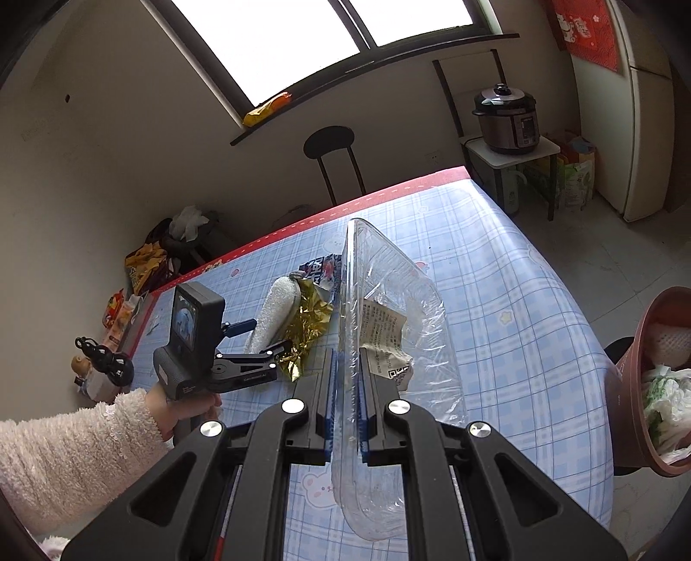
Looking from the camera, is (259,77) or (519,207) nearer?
(259,77)

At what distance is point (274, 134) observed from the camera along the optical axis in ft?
3.631

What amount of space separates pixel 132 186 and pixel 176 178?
364 mm

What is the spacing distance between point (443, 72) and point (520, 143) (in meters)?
0.505

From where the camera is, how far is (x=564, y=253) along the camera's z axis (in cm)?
92.6

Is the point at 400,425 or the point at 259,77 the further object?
the point at 259,77

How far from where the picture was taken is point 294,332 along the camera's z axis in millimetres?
353

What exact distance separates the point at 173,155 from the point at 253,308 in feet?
4.052

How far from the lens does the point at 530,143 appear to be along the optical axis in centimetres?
76.0

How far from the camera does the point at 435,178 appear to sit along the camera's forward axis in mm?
469

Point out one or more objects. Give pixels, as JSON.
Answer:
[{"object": "clear plastic tray", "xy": [388, 345]}]

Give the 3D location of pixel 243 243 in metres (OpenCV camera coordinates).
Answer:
(-0.631, -0.276, 1.574)

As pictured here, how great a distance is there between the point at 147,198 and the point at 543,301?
1.859 meters

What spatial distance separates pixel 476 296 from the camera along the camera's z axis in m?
0.289

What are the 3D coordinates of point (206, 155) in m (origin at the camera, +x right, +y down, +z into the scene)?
(-0.726, -0.695, 1.138)

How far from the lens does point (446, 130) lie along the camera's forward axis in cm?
111.5

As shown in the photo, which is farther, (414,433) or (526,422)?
(526,422)

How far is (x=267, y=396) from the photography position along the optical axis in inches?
13.62
